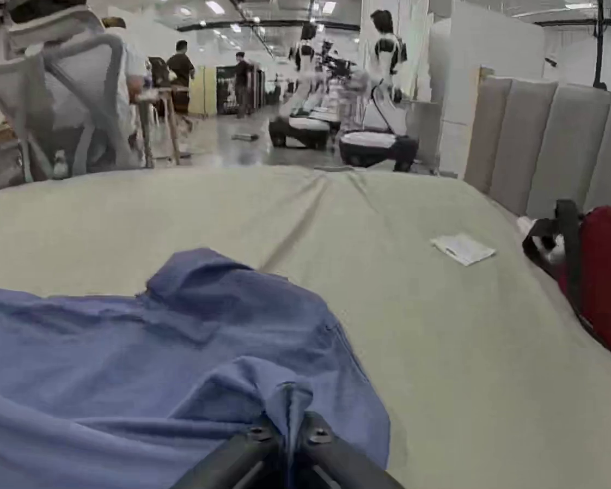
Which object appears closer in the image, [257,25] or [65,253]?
[65,253]

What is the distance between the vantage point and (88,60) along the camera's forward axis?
68.1 cm

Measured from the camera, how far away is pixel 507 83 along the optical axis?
2.099 feet

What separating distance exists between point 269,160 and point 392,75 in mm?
1435

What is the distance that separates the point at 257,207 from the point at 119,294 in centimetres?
31.9

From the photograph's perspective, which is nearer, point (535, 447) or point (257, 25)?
point (535, 447)

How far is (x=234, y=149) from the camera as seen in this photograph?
3.523 m

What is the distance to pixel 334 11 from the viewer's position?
220.98 inches

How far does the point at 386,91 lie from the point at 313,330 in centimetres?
281.6

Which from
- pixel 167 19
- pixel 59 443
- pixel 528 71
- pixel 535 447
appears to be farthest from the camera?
pixel 167 19

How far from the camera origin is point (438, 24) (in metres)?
2.561

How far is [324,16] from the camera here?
5.678m

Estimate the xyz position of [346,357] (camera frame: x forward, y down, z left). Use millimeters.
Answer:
(253, 97, -36)

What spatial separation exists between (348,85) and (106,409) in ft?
11.521

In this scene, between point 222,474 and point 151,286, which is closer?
point 222,474

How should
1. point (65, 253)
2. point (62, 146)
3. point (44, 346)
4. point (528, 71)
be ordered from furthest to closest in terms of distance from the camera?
point (528, 71)
point (62, 146)
point (65, 253)
point (44, 346)

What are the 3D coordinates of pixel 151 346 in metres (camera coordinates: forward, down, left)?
(0.252, 0.091, 0.142)

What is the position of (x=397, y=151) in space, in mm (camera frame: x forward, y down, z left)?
(2599, -833, -804)

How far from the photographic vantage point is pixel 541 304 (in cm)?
35.1

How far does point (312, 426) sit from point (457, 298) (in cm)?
33.0

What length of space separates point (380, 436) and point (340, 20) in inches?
295.07

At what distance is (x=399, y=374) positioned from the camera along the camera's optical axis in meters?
0.254

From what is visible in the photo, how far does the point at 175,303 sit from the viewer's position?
28.3 cm
